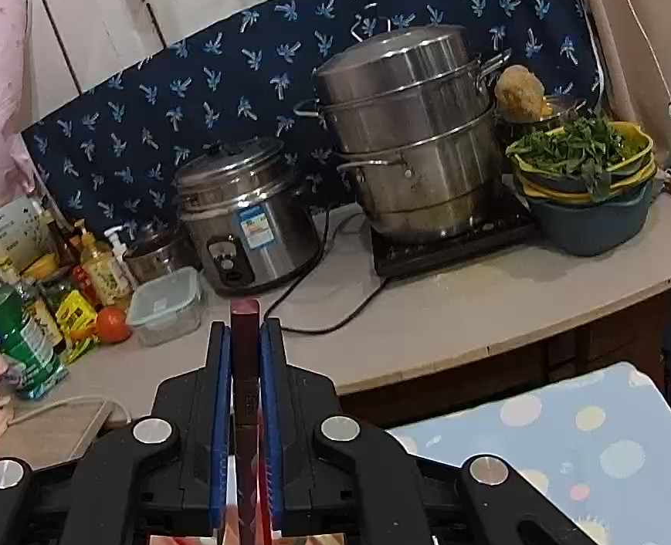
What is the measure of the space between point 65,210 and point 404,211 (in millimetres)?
943

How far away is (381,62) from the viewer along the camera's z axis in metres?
0.639

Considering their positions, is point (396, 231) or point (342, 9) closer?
point (396, 231)

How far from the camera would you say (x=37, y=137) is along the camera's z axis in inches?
41.88

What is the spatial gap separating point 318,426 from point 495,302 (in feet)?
2.044

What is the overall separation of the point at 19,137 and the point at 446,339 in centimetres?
116.8

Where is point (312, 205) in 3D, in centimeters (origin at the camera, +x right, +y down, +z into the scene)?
(-5.6, -16.4, 117.6)

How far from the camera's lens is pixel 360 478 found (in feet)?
0.226

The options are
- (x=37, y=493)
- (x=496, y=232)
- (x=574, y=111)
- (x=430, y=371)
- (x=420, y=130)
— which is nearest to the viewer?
(x=37, y=493)

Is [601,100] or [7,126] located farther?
[7,126]

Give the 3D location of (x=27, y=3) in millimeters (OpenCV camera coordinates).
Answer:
(-836, -746, 971)

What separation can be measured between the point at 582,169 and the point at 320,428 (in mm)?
613

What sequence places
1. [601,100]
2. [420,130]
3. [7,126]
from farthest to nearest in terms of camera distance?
[7,126] → [601,100] → [420,130]

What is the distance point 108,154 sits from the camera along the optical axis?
3.586ft

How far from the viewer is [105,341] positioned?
91.5 centimetres

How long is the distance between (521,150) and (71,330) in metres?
0.967

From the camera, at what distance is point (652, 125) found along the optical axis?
2.810 feet

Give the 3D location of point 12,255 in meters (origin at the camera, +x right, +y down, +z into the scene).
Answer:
(-0.774, -0.025, 0.970)

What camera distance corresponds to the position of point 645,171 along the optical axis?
1.911 ft

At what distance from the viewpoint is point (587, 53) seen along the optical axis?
0.840 meters

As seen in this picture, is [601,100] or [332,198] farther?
[332,198]

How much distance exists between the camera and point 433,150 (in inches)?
27.09

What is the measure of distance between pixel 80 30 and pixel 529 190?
1.152 metres
